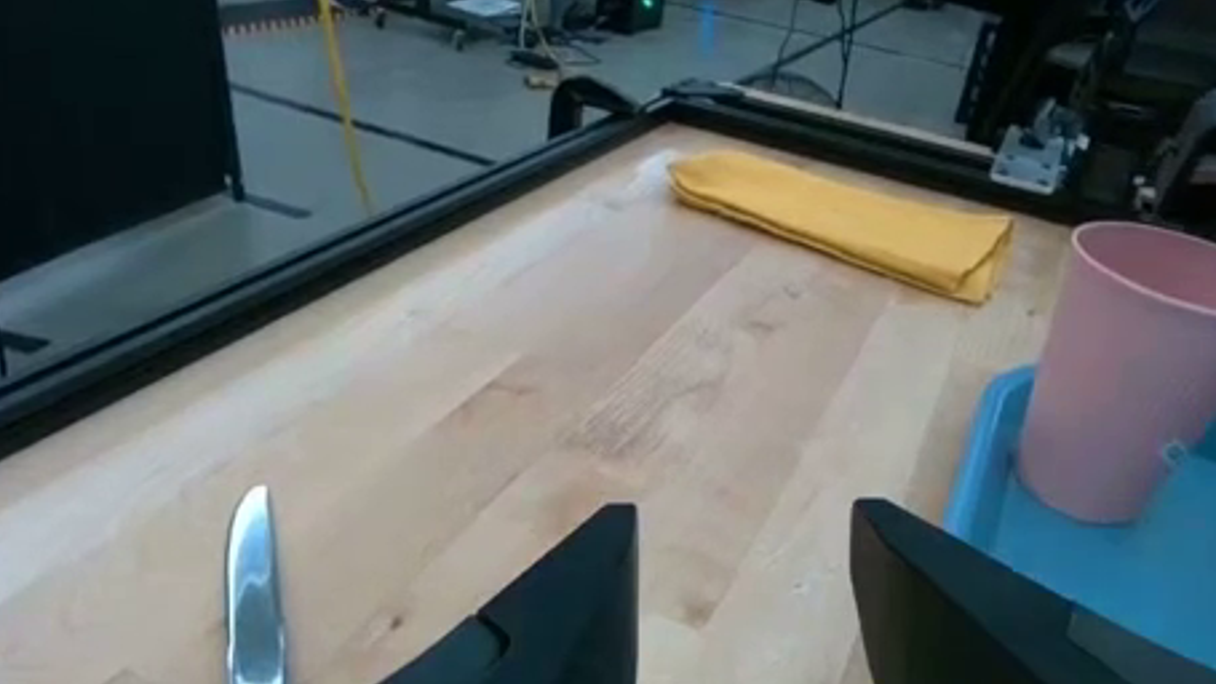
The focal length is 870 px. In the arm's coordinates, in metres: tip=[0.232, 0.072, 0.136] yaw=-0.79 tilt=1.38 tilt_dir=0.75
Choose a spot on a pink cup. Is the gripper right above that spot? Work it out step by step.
Pink cup: pixel (1145, 370)
Where the gripper would land: below the image
Error right in the image ≈ 0.182 m
Error up in the image ≈ 0.192 m
Image right, in the arm's axes = (cos(yaw), sin(yaw)) = (cos(-0.79), sin(-0.79)) = (0.704, -0.710)
Image up, in the arm's axes = (-sin(yaw), cos(yaw)) = (0.710, 0.704)
Move = error right × image right + error up × image up = 0.182 × (0.704, -0.710) + 0.192 × (0.710, 0.704) = (0.264, 0.006) m
Target = tip + move = (0.232, 0.072) + (0.264, 0.006) = (0.496, 0.078) m
Length of the move = √(0.264² + 0.006²) = 0.264 m
Lined up (within 0.02 m)? 0.264 ≥ 0.02, so no
